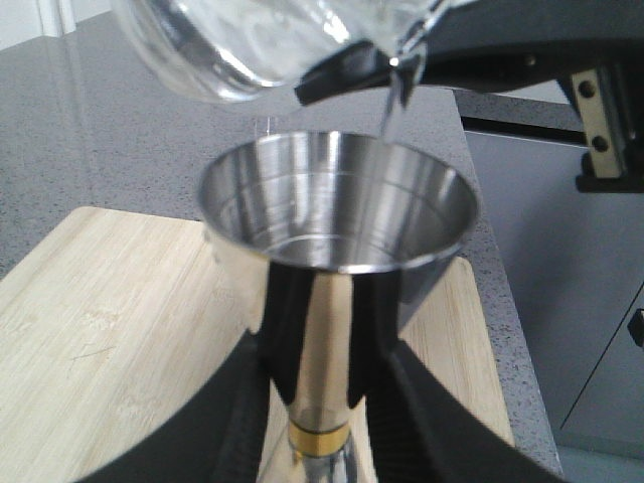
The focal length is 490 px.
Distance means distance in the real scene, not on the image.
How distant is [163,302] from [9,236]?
0.147m

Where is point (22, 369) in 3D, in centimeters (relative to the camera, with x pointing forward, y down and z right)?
(23.7, 7.0, -14.2)

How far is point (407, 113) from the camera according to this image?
0.630 meters

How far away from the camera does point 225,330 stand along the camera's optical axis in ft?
0.883

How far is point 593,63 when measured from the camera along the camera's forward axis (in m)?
0.123

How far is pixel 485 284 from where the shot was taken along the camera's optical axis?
0.350 meters

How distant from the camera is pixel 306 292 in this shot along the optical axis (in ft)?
0.236

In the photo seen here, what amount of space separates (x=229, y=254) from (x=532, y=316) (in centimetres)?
100.5

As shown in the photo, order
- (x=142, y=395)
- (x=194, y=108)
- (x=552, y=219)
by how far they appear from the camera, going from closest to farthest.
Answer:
1. (x=142, y=395)
2. (x=194, y=108)
3. (x=552, y=219)

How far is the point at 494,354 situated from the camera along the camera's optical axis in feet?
0.968

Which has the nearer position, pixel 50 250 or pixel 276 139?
pixel 276 139

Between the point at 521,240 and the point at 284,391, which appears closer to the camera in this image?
the point at 284,391

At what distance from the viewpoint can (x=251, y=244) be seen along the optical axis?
0.103 metres

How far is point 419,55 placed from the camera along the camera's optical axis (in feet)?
0.296

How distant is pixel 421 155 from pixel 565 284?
92.7 centimetres

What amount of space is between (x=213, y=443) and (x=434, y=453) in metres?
0.030

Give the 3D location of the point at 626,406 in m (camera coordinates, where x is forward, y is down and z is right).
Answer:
(1.073, 0.397, 0.651)
